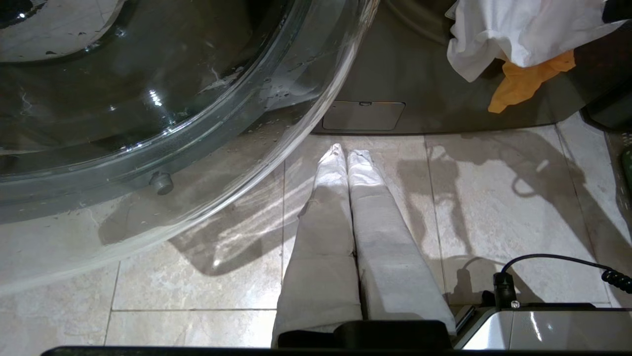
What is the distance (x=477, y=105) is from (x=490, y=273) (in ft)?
1.150

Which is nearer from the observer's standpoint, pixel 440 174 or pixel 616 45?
pixel 616 45

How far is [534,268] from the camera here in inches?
26.22

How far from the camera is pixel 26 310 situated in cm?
62.7

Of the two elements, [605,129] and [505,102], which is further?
[605,129]

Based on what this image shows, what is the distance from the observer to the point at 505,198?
2.367 ft

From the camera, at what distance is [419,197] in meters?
0.721

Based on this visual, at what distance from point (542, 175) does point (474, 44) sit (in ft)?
1.512

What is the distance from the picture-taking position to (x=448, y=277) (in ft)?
2.161

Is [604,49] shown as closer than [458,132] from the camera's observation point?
Yes

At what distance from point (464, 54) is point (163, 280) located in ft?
2.232

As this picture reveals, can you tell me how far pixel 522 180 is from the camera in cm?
73.8

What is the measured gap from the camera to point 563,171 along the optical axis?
2.449ft

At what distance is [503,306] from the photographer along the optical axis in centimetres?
41.9

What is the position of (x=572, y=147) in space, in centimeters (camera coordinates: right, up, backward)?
(62.7, 7.7, -76.9)

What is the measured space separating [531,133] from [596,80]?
0.602 ft

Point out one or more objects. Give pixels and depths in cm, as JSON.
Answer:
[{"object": "yellow-orange garment", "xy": [528, 81], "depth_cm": 51.2}]

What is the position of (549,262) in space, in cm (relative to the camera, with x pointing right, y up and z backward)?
(50.0, -17.7, -67.0)
